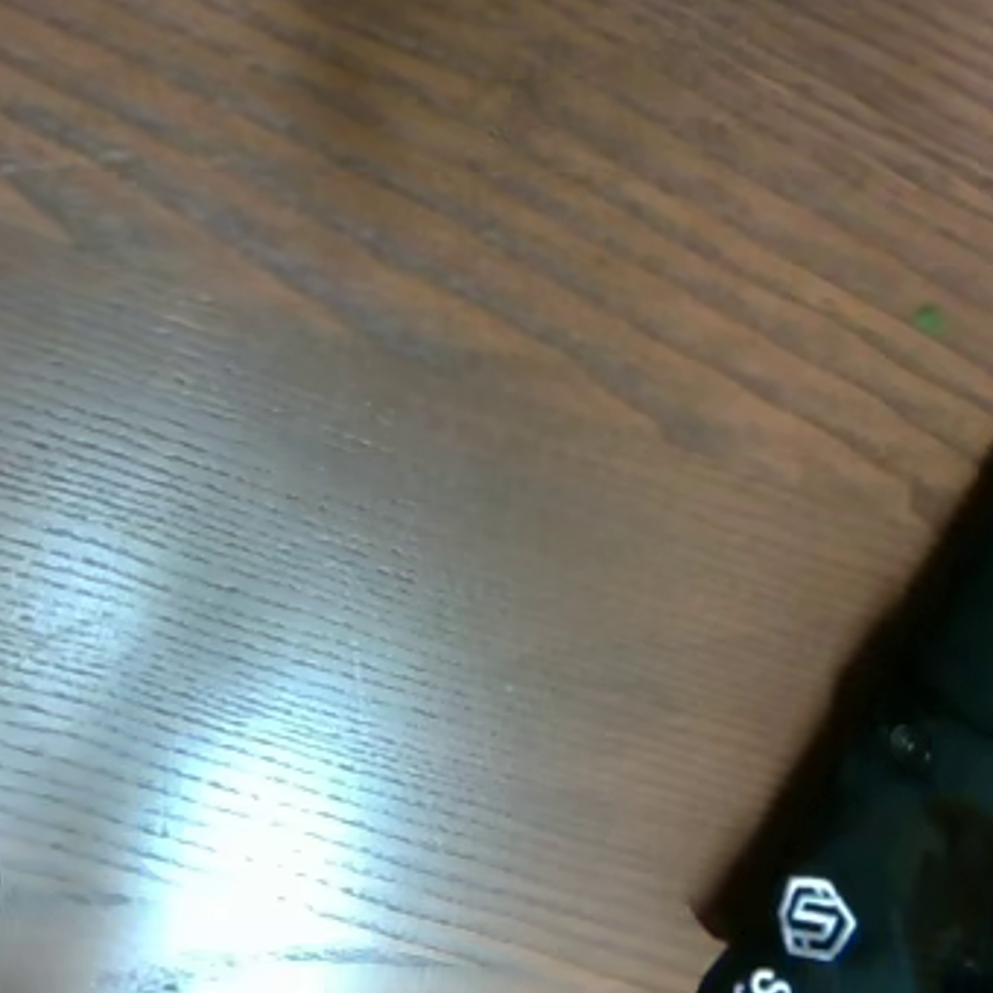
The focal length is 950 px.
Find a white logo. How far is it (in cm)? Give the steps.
Position in the image: (816, 918)
Edges: (819, 880), (819, 959)
Apparent size = 959 - 880 = 79 px
Real size ≈ 2.4 cm
Depth = focal length × real size / apparent size = 950 × 2.4 / 79 = 28.9 cm
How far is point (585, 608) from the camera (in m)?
0.275
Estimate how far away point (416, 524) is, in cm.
26.2
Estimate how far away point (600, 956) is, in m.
0.312
